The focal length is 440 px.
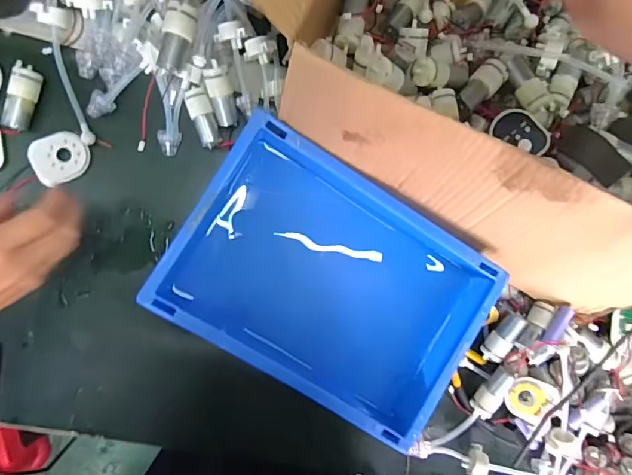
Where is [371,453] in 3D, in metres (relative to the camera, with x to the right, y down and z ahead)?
(0.069, 0.265, 0.546)

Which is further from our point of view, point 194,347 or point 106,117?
point 194,347

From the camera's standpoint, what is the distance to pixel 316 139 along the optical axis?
424 mm

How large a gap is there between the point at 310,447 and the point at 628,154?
0.482m

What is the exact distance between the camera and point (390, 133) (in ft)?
1.241

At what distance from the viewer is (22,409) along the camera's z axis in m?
0.480

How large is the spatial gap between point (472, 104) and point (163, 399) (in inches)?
18.91

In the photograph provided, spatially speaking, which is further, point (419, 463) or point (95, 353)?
point (419, 463)

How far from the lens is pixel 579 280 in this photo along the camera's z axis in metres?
0.482

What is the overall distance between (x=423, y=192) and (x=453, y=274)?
0.378 feet

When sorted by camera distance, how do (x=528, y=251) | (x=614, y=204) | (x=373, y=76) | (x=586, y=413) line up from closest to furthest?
(x=614, y=204) → (x=373, y=76) → (x=528, y=251) → (x=586, y=413)

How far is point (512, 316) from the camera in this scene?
51.4 centimetres

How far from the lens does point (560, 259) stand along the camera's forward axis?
0.464 meters

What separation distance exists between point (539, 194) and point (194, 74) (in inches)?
13.86

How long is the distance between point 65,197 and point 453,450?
508mm

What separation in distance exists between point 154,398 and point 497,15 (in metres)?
0.585

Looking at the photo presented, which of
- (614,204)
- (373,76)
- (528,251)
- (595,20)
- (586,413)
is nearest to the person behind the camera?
(595,20)

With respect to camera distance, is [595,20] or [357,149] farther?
[357,149]

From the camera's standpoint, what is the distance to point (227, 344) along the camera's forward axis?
0.438 m

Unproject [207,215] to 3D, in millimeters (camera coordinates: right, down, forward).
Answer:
(-105, -22, 430)

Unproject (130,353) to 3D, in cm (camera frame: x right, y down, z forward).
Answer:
(-21.2, 13.3, 50.8)

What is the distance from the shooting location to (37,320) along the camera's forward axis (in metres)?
0.480

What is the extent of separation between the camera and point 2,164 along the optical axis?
47.2cm
